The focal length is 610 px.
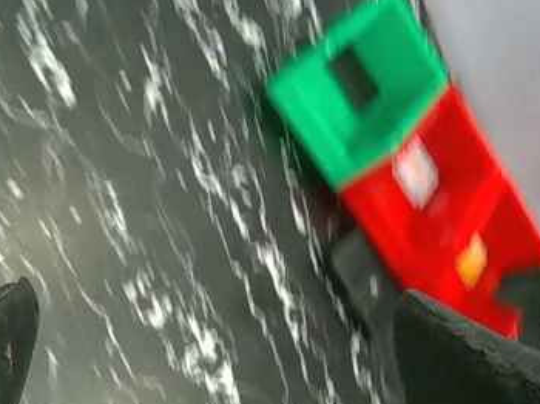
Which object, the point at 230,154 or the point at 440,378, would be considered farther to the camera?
the point at 230,154

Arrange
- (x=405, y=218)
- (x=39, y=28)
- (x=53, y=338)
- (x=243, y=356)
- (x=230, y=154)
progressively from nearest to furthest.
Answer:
(x=53, y=338) → (x=39, y=28) → (x=243, y=356) → (x=230, y=154) → (x=405, y=218)

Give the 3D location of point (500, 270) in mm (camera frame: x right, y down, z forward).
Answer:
(283, 85, 767)

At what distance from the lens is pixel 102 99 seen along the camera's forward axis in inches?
19.25

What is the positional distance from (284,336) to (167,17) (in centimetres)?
31.0

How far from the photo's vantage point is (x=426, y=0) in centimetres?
83.0

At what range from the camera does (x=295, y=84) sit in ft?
1.854

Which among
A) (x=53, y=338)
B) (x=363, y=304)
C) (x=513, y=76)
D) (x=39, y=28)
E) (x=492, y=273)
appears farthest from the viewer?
(x=513, y=76)

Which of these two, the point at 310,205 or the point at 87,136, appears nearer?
the point at 87,136

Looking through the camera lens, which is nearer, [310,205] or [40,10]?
[40,10]

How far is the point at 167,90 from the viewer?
53.1cm

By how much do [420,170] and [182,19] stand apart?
330 mm

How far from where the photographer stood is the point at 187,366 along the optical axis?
48.7cm

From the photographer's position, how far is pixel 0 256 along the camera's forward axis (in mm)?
411

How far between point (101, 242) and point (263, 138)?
202mm

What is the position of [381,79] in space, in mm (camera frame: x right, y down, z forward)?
(125, -138, 700)

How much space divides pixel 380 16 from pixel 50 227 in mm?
410

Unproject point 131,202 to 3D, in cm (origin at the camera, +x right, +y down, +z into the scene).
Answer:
(-11.3, 0.1, 48.6)

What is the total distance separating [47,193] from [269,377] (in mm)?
251

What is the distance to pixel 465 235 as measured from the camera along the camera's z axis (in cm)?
62.9

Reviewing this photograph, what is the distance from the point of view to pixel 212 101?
1.840ft

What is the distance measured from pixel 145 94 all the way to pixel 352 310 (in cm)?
28.8

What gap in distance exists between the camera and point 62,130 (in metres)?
0.461
